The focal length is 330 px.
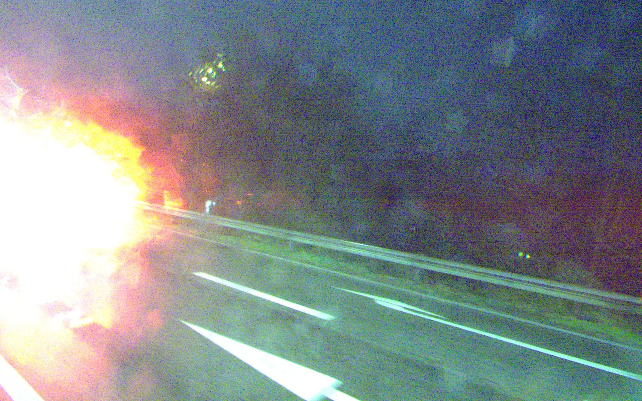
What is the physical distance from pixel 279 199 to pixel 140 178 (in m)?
11.0

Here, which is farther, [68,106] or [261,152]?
[68,106]

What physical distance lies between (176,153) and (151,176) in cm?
372

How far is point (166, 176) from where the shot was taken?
2272cm

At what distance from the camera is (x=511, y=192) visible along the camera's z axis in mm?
15281

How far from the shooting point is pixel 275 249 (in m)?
10.3

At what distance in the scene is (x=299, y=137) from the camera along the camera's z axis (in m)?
15.3

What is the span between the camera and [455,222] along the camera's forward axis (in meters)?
13.8

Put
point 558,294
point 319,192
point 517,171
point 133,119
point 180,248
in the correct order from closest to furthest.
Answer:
1. point 558,294
2. point 180,248
3. point 517,171
4. point 319,192
5. point 133,119

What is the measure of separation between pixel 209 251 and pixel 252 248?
5.35 feet

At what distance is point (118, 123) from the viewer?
38.6 meters

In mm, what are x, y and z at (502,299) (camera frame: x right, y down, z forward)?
(4332, 2086, 7928)

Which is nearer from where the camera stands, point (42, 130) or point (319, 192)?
point (319, 192)

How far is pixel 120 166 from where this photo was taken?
81.1 feet

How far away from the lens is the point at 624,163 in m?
12.2

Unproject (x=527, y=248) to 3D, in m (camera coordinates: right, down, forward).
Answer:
(7.83, 1.42, 12.57)

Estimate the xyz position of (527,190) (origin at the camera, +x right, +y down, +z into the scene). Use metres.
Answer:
(8.35, -0.73, 13.44)

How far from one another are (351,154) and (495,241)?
7241 millimetres

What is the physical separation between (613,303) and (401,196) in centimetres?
2279

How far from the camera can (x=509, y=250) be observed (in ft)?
37.0

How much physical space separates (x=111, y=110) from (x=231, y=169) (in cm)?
2793

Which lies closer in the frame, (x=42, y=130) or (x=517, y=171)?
(x=517, y=171)

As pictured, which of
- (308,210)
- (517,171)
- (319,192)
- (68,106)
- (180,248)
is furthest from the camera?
(68,106)
